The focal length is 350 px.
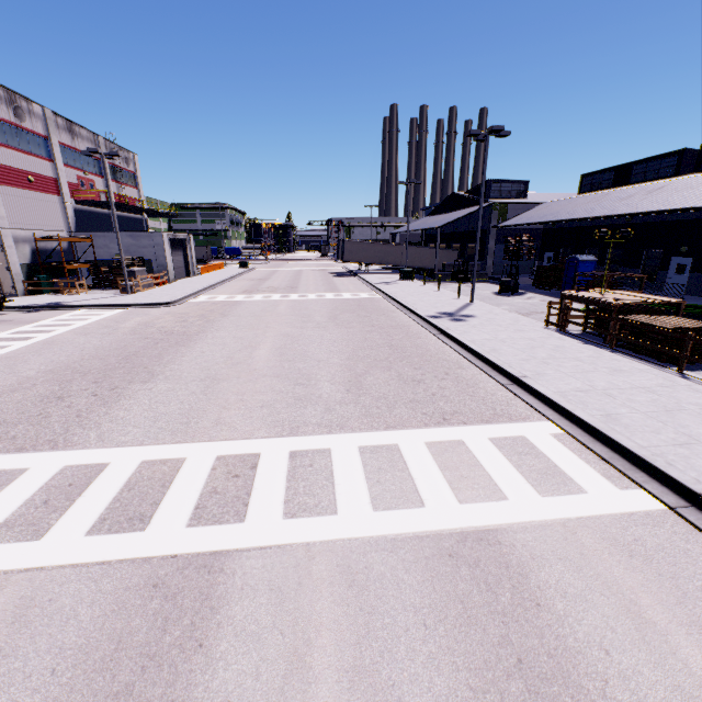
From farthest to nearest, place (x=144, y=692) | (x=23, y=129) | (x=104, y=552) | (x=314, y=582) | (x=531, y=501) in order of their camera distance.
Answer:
(x=23, y=129) → (x=531, y=501) → (x=104, y=552) → (x=314, y=582) → (x=144, y=692)

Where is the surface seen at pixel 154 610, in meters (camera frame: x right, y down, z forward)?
(-2.25, 2.96, 4.01)

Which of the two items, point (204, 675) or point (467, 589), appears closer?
point (204, 675)

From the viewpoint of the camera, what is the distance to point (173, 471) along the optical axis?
648 cm

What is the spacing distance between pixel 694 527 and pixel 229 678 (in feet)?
21.2

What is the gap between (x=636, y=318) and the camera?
1245 centimetres

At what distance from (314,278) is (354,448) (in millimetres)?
37660

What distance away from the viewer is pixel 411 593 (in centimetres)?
419

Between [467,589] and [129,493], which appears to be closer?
[467,589]

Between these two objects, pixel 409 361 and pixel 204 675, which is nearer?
pixel 204 675

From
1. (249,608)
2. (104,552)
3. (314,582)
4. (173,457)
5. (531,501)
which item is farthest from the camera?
(173,457)

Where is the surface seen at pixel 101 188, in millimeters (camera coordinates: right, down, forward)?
(-26927, -17576, 37875)

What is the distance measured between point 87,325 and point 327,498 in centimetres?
1867

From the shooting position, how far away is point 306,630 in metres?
3.80

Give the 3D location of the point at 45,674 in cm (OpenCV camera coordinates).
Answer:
(-298, 315, 342)

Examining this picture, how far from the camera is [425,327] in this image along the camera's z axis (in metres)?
17.2

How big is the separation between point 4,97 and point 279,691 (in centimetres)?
4041

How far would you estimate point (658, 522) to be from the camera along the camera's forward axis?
5238mm

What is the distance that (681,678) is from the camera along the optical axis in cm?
337

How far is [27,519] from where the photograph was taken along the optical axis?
17.6 feet

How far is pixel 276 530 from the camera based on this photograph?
5.12m

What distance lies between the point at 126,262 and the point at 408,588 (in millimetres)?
37085

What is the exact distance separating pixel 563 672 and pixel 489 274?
4036 cm
